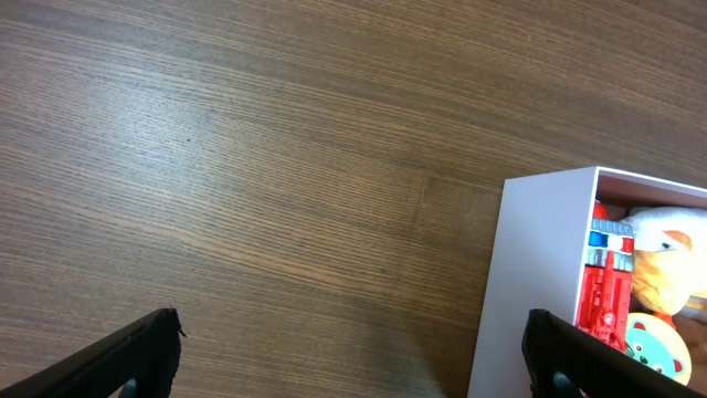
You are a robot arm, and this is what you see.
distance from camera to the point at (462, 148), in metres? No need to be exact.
Roughly 0.28 metres.
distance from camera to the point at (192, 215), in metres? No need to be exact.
Roughly 0.25 metres.
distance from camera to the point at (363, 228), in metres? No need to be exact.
Roughly 0.27 metres.
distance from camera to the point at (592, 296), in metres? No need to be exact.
Roughly 0.21 metres.
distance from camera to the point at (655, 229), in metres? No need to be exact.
Roughly 0.22 metres.
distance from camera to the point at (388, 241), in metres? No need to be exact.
Roughly 0.27 metres.
